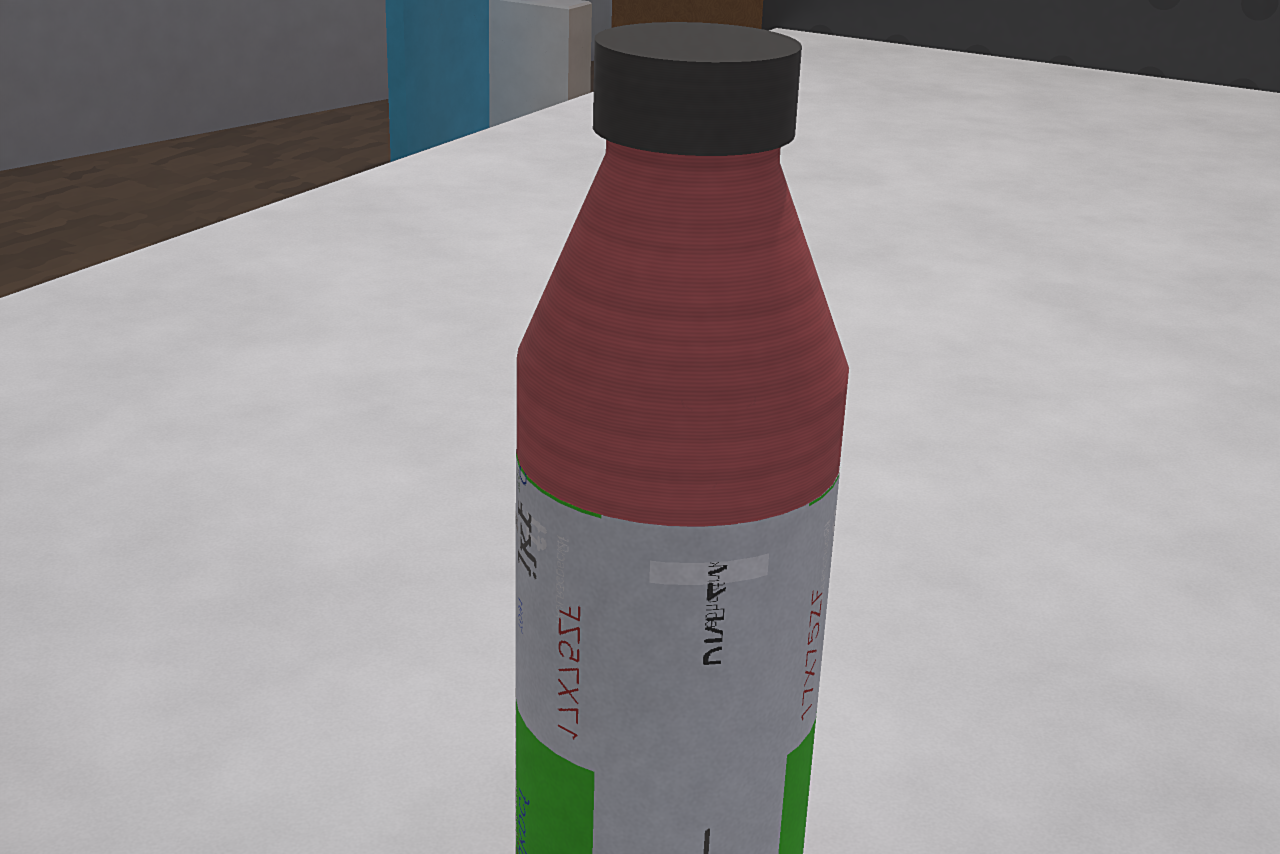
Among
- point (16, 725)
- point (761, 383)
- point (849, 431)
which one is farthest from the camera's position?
point (849, 431)

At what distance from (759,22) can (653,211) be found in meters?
2.496

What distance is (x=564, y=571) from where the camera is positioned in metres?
0.240

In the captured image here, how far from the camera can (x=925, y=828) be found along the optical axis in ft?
1.049

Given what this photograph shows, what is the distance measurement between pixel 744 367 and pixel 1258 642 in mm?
225

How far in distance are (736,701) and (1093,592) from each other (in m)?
0.195

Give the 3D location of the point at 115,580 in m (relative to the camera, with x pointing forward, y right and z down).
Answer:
(0.398, -0.134, 0.039)

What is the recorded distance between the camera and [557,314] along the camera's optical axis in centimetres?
23.3

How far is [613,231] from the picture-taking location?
226 mm

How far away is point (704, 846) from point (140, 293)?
40.8 cm

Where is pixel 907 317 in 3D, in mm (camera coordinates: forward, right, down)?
(595, 102, -42)

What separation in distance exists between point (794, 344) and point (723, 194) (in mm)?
24

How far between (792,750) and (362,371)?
304mm

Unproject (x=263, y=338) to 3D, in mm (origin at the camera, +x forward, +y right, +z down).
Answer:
(553, -133, -31)

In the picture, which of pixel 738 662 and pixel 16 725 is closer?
pixel 738 662

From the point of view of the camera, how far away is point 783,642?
0.245 meters

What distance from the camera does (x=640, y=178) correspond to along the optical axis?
22.4cm

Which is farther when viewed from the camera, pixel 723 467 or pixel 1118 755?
pixel 1118 755

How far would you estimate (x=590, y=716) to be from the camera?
0.812ft

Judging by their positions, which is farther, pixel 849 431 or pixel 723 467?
pixel 849 431

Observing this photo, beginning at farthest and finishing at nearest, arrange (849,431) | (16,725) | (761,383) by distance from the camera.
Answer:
(849,431), (16,725), (761,383)

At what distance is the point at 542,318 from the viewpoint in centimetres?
23.7

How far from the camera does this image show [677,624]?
0.776ft
